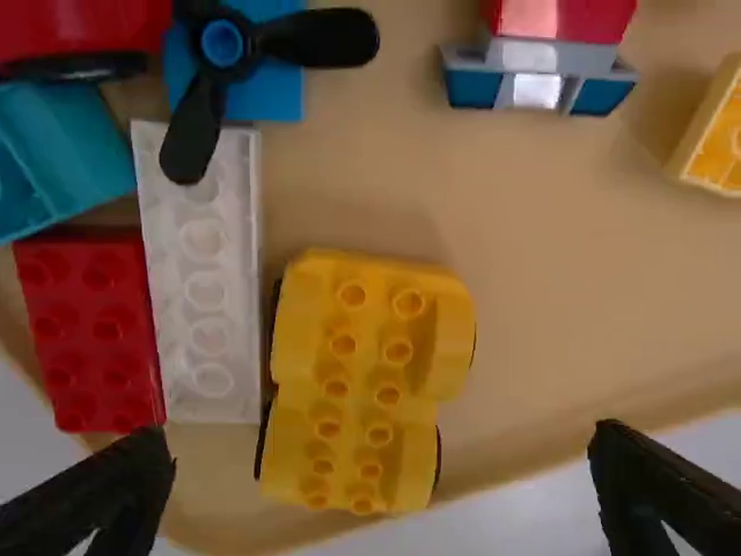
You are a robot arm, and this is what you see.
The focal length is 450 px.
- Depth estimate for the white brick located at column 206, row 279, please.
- About 5.4 in
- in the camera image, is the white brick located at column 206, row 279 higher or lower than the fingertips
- Higher
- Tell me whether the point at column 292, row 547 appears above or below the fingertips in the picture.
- Below
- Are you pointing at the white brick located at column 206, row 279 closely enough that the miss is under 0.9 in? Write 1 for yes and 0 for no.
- 0
